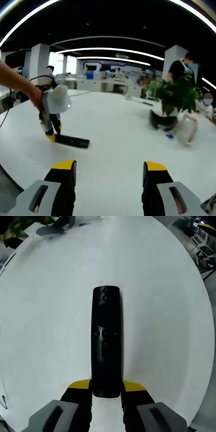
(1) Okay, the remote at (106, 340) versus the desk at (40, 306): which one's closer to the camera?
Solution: the remote
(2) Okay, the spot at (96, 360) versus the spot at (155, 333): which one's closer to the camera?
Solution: the spot at (96, 360)
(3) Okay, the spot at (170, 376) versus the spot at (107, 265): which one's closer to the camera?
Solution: the spot at (170, 376)
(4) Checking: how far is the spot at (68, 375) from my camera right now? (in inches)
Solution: 4.9 in
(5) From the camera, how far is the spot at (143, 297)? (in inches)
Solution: 5.6 in
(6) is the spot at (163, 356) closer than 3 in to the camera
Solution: no
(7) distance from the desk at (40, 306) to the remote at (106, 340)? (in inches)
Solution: 5.8 in
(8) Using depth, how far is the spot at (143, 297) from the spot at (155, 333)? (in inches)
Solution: 2.3 in
